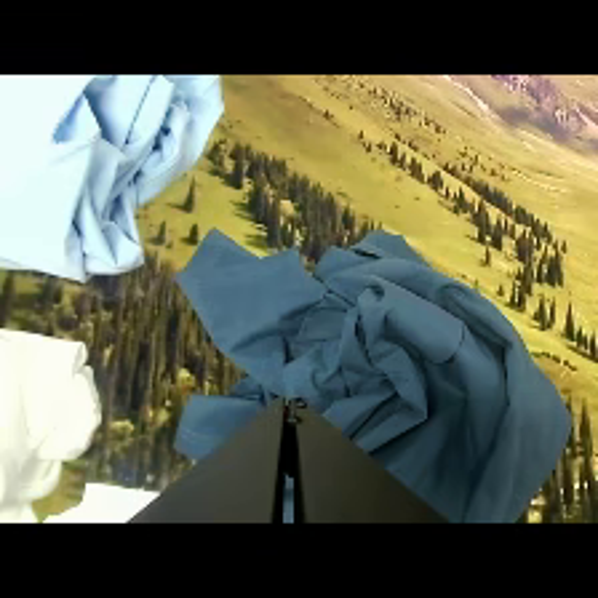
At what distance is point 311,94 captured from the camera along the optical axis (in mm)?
554

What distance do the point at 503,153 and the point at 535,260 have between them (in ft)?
0.316

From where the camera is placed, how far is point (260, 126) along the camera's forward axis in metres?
0.542

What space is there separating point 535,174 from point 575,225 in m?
0.053

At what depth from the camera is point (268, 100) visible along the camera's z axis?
55.1 centimetres

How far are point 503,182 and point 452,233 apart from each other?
63mm

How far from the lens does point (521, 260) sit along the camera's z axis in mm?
510

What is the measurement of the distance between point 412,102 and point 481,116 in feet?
0.195

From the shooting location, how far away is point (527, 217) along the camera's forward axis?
0.520 metres

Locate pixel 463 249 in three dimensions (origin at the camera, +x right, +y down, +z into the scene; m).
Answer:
(0.147, -0.048, 0.513)

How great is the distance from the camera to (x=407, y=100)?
1.808ft

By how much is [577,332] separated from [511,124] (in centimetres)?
18.4

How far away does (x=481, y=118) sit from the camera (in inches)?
21.39

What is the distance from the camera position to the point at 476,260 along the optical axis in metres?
0.510

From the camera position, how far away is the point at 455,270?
50.8 centimetres

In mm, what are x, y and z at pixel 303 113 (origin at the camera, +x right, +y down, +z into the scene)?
(21, -168, 549)

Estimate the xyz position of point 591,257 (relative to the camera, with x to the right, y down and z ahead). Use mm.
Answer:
(248, -41, 509)

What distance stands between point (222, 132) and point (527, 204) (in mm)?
258
